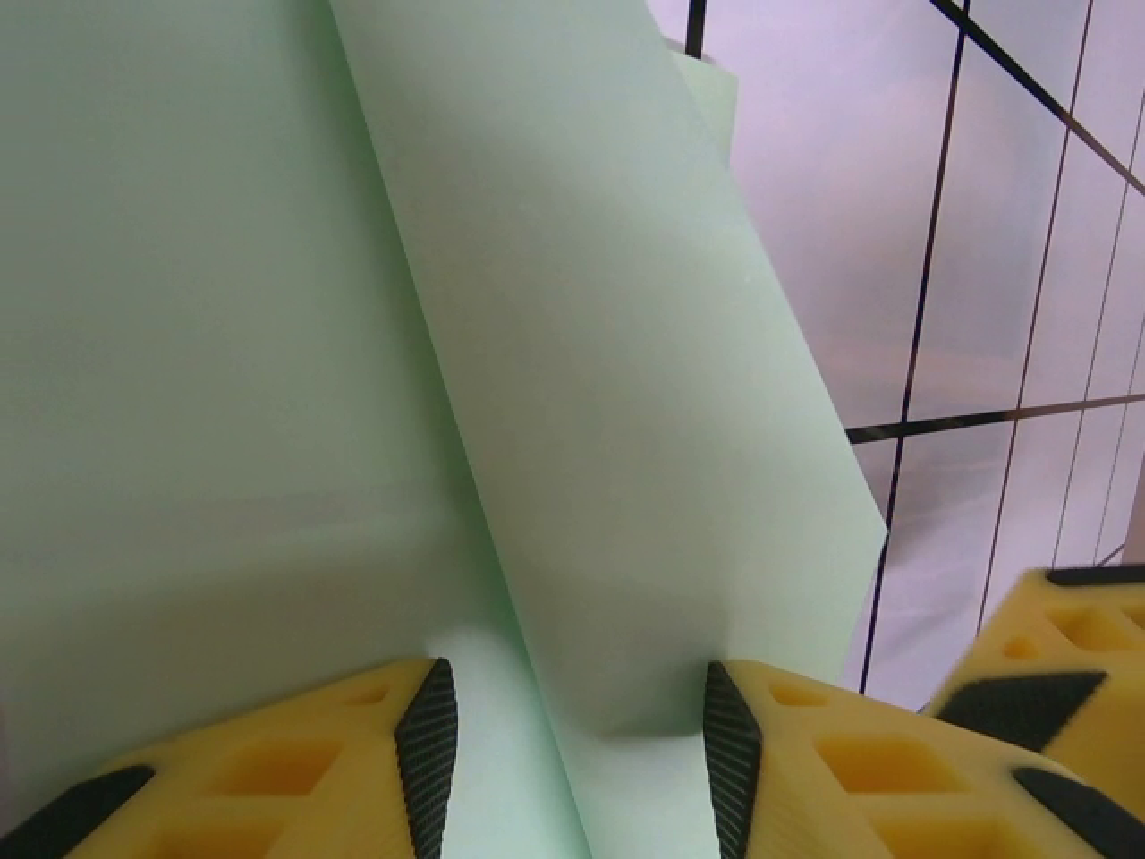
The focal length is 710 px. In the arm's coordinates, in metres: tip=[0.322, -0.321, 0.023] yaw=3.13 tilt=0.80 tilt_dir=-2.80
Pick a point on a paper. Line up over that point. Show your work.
Paper: pixel (677, 501)
Where the gripper would land: (559, 679)
Offset right in the picture ~ 0.017 m
Offset up in the picture ~ 0.023 m
Picture right, in the arm's axes = (cos(yaw), sin(yaw)) = (cos(3.13), sin(3.13)) = (-1.000, 0.012)
Picture up, in the arm's axes = (-sin(yaw), cos(yaw)) = (-0.012, -1.000)
Move = offset right * picture right + offset up * picture up = 0.017 * (-1.000, 0.012) + 0.023 * (-0.012, -1.000) = (-0.017, -0.023) m
Goal = tip + move = (0.322, -0.321) + (-0.017, -0.023) = (0.305, -0.344) m
Length of the move = sqrt((-0.017)**2 + (-0.023)**2) = 0.029 m
Lined up already (within 0.02 m)? 0.029 >= 0.02, so no
